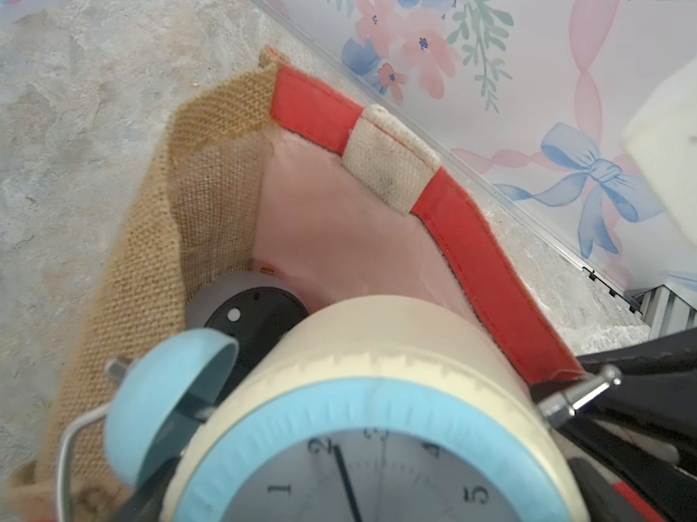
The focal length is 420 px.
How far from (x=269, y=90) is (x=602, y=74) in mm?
335

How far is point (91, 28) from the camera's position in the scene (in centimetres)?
44.0

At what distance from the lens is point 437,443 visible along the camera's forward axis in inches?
2.95

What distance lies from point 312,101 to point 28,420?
0.975 ft

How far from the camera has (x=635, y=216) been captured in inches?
17.29

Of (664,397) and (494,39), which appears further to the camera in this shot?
(494,39)

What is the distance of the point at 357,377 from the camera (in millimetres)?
76

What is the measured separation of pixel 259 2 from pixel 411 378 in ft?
2.029

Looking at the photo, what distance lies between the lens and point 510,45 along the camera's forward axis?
395mm

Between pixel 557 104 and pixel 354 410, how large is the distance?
0.434m

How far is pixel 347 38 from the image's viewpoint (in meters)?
0.521

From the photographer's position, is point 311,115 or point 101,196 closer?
point 311,115

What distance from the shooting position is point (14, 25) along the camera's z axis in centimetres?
42.4

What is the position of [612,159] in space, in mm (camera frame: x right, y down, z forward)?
(278, -100, 408)

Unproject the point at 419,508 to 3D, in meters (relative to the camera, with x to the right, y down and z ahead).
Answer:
(0.015, 0.046, 0.085)

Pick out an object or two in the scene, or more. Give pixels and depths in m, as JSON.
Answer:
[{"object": "alarm clock", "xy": [382, 375], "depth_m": 0.075}]

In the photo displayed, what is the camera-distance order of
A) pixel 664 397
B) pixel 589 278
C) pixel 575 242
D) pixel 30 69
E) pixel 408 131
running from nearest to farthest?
pixel 664 397
pixel 408 131
pixel 30 69
pixel 589 278
pixel 575 242

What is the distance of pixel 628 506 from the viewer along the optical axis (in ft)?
0.241
